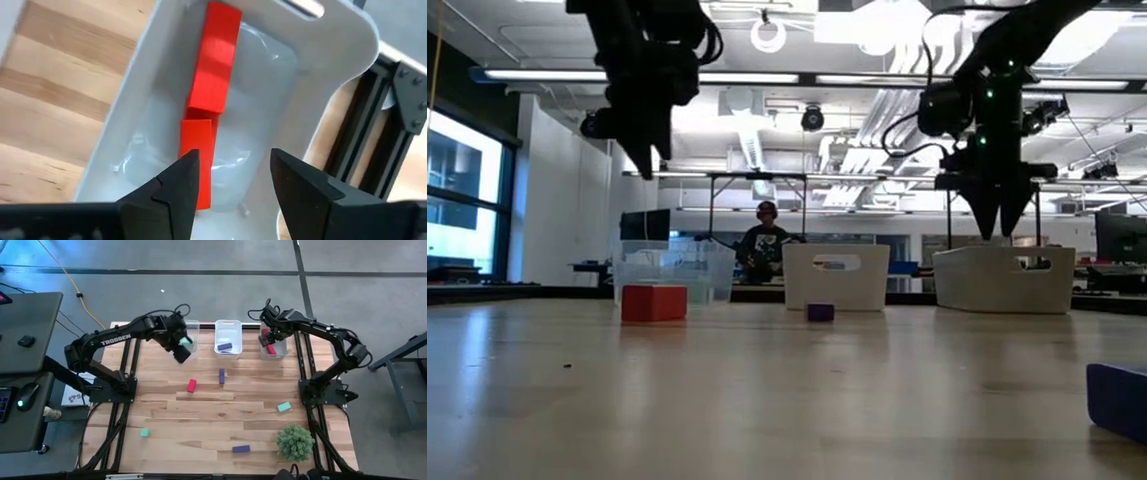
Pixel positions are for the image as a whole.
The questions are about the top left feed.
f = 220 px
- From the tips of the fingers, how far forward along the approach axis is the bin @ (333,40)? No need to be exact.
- 3 in
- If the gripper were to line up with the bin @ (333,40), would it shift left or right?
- right
